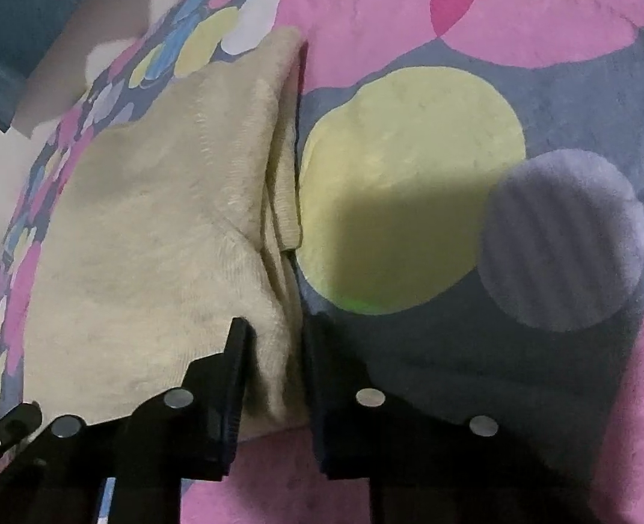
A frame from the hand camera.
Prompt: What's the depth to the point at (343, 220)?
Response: About 13.2 centimeters

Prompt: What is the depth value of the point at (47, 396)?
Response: About 16.5 centimeters

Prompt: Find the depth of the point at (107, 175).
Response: About 20.6 centimeters

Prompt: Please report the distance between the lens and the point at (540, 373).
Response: About 7.4 centimeters

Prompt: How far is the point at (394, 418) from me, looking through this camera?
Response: About 7.3 centimeters

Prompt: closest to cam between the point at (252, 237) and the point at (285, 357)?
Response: The point at (285, 357)

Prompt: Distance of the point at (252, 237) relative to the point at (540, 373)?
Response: About 10.1 centimeters

